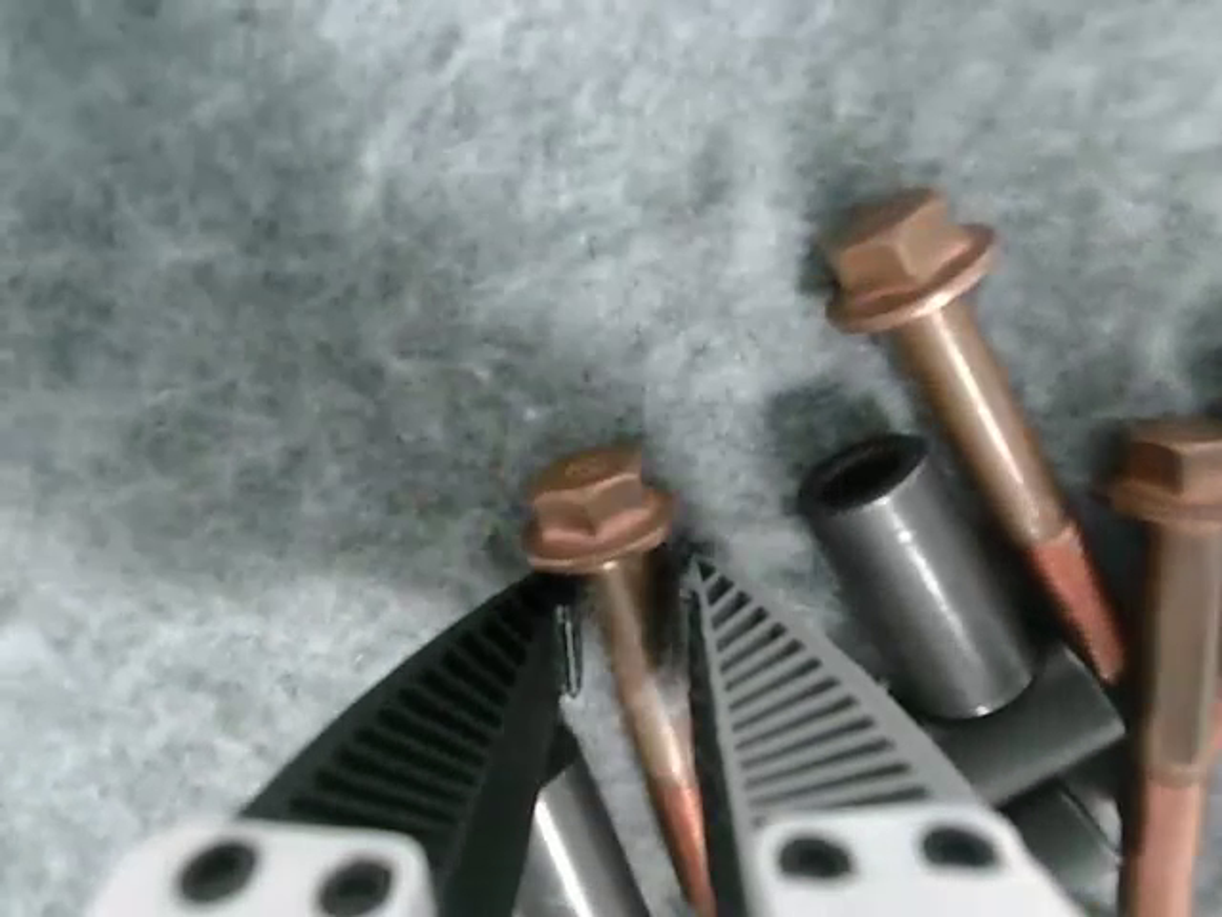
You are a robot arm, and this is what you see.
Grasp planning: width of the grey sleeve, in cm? Somewhere near 1.9 centimetres.
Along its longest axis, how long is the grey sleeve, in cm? I make the grey sleeve about 4.0 centimetres.
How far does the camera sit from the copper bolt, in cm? Somewhere near 11.1 centimetres.
